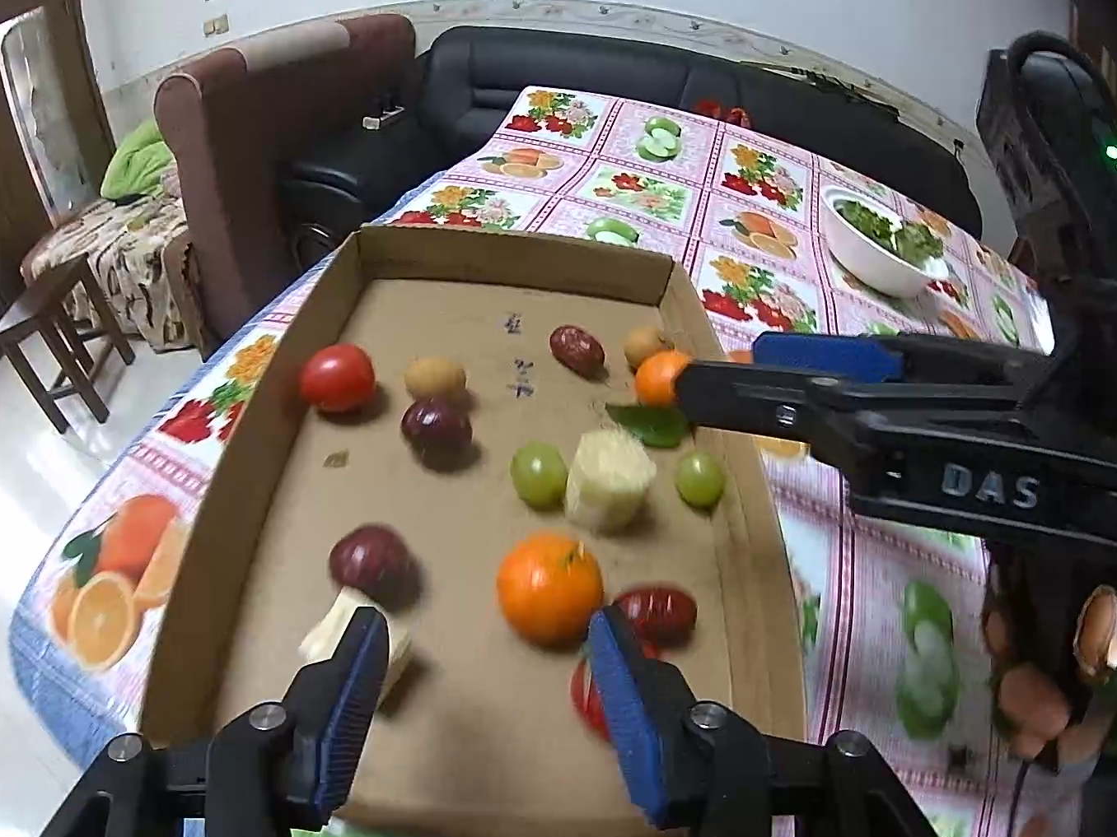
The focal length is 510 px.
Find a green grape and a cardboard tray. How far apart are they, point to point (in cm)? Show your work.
Green grape: pixel (537, 469), depth ≈ 19.9 cm
Cardboard tray: pixel (478, 751), depth ≈ 15.3 cm
Offset in the image plane ≈ 9.8 cm
Depth offset = 19.9 - 15.3 = 4.6 cm
Distance = √(offset in the image plane² + depth offset²) = √(9.8² + 4.6²) = 10.8 cm
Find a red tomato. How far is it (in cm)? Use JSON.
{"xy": [336, 379], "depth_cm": 21.7}
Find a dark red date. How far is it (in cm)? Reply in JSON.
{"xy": [661, 614], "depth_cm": 16.6}
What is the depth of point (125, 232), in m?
1.33
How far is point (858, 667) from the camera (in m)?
0.17
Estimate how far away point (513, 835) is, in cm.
11.1
